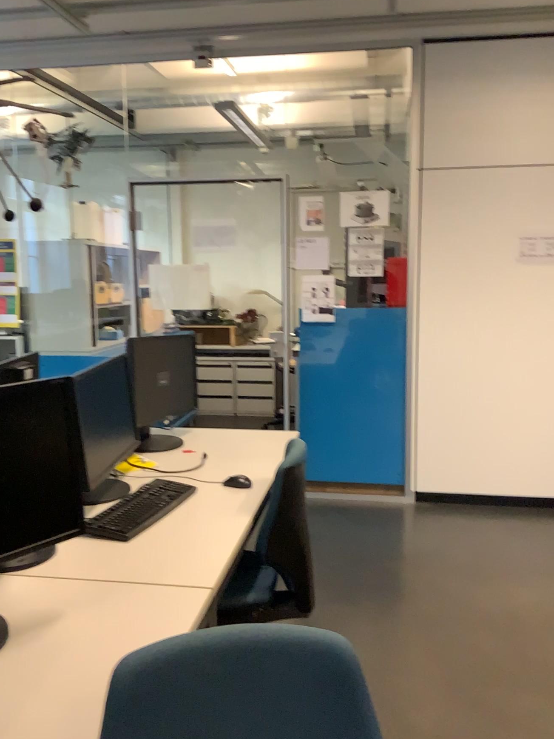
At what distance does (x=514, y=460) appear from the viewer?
4.29 m

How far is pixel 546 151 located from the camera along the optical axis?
13.1ft

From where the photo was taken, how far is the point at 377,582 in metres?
3.24

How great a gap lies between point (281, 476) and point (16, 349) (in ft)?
10.5

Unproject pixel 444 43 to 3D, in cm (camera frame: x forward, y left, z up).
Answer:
(397, -98, 192)

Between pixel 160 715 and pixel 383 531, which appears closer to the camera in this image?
pixel 160 715

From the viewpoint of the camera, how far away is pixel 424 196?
4.13m

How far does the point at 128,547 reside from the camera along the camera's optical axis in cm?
188

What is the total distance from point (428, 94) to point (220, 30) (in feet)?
4.17

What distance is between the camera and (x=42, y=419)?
1.47 metres

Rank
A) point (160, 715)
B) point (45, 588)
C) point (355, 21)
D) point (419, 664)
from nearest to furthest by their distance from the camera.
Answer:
point (160, 715)
point (45, 588)
point (419, 664)
point (355, 21)

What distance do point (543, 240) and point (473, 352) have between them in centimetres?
78

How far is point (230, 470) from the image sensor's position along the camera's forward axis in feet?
8.41

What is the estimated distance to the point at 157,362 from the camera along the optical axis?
2.90 metres

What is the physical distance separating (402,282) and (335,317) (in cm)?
49

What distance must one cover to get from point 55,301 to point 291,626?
13.1 feet

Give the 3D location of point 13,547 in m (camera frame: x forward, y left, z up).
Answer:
(1.43, 0.55, -0.37)

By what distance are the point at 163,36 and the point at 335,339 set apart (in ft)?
6.72

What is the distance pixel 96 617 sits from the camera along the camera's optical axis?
151cm

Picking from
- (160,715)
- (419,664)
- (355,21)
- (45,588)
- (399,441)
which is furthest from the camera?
(399,441)

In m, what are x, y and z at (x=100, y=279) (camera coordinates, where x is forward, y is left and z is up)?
(4.76, 1.24, 0.63)

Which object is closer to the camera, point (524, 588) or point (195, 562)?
point (195, 562)

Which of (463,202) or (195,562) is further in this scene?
(463,202)
